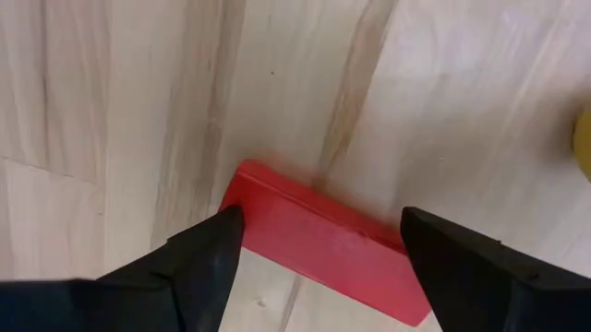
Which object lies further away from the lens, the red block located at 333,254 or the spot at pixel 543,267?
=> the red block located at 333,254
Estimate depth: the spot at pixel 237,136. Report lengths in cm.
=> 9.3 cm
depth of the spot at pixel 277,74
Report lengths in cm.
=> 8.4 cm
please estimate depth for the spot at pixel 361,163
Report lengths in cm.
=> 9.3 cm
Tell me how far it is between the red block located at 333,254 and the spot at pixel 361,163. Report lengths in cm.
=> 3.2 cm
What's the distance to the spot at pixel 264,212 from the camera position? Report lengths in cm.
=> 9.7 cm
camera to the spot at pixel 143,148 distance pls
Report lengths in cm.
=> 9.7 cm
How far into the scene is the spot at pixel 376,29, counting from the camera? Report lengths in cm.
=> 7.8 cm
